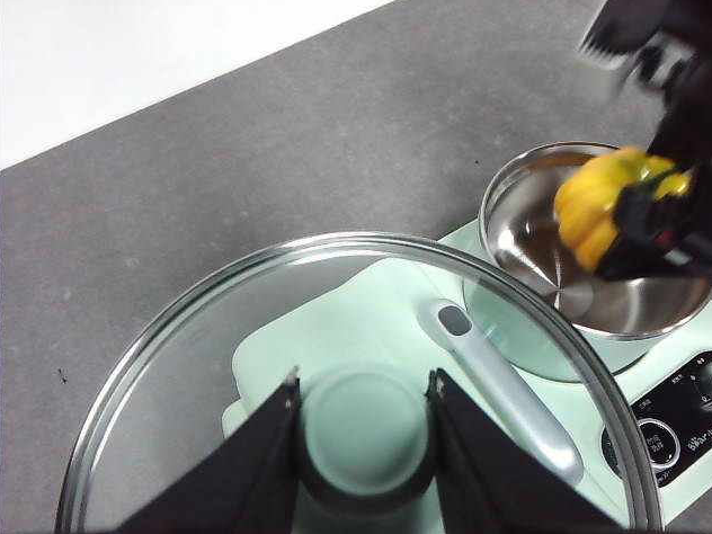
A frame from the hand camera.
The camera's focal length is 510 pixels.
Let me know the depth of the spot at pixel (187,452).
The camera's distance to the spot at pixel (187,452) comes out to 41 cm.
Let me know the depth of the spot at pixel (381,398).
The camera's distance to the spot at pixel (381,398) comes out to 11 cm.
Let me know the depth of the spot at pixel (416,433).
The camera's distance to the spot at pixel (416,433) comes out to 10 cm.
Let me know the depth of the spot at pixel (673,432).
The camera's distance to the spot at pixel (673,432) comes out to 34 cm.
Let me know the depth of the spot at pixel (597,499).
The camera's distance to the spot at pixel (597,499) comes out to 31 cm.
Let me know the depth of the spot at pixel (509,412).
The camera's distance to the spot at pixel (509,412) comes out to 30 cm.
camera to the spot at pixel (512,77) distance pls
From the viewpoint of this photo, the spot at pixel (512,77) is 62 cm away.
